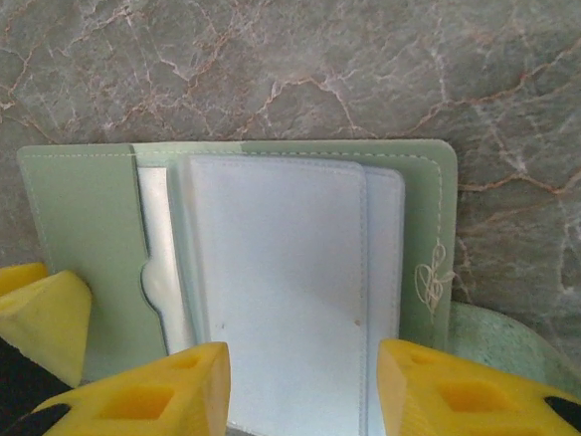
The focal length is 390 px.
Is the spot at pixel 266,112 at less than 6.1 cm from the camera?
(A) Yes (B) No
(B) No
Which sits in front relative to the camera, the spot at pixel 232,85 or the spot at pixel 119,110?
(A) the spot at pixel 119,110 (B) the spot at pixel 232,85
(B) the spot at pixel 232,85
What depth does the camera see the spot at pixel 467,204 at?
(A) 2.7 cm (B) 4.9 cm (C) 17.0 cm (D) 9.2 cm
(D) 9.2 cm
From this vantage point, how far off is the spot at pixel 391,227?
(A) 9.6 cm (B) 4.5 cm
(A) 9.6 cm
